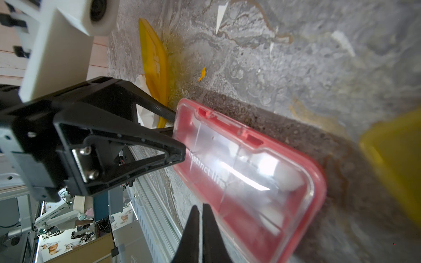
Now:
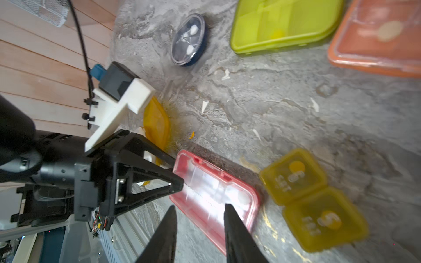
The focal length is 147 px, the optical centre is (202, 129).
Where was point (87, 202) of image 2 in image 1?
[38, 181]
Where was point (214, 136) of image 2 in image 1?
[238, 68]
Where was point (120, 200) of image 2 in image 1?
[92, 176]
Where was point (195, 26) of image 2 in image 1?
out of view
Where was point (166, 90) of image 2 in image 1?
[165, 10]
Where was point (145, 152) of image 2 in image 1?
[137, 106]
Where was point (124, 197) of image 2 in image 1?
[100, 172]
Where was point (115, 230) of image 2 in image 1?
[136, 187]
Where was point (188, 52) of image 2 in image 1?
out of view
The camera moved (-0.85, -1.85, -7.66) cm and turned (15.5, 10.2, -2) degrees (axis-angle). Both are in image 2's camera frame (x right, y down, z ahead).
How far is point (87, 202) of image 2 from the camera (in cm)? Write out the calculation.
Match in image 1: (38, 181)
Lens distortion: small, but non-square pixels can throw off triangulation
Depth ~ 13.9 cm
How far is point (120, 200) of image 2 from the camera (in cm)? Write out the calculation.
Match in image 1: (92, 176)
Lens distortion: small, but non-square pixels can throw off triangulation
Depth ~ 15.3 cm
